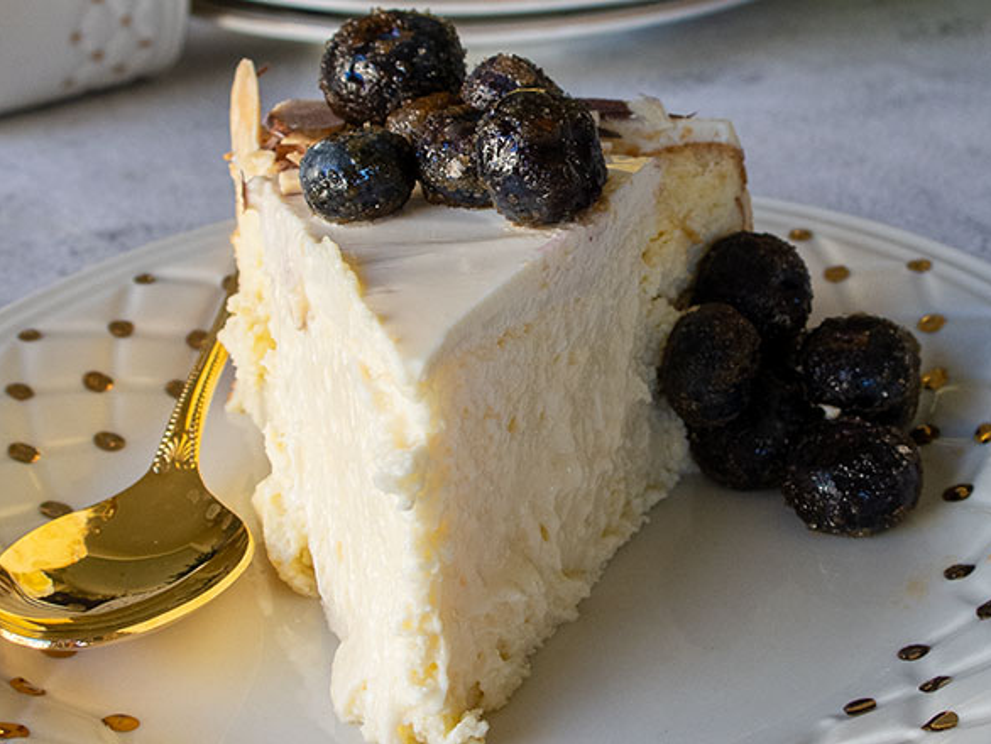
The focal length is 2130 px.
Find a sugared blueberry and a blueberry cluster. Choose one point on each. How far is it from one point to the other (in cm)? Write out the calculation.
Sugared blueberry: at (853, 477), depth ≈ 28.6 cm
Blueberry cluster: at (793, 391), depth ≈ 30.1 cm
Gap in the image plane ≈ 1.4 cm
Depth gap = 30.1 − 28.6 = 1.5 cm
Straight-line distance = √(gap in the image plane² + depth gap²) = √(1.4² + 1.5²) = 2.1 cm
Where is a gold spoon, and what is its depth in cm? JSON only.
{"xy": [125, 543], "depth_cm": 28.5}
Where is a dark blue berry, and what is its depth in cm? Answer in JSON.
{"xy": [389, 63], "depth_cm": 28.3}
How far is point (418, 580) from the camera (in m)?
0.256
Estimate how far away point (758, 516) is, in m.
0.298
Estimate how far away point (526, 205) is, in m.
0.265
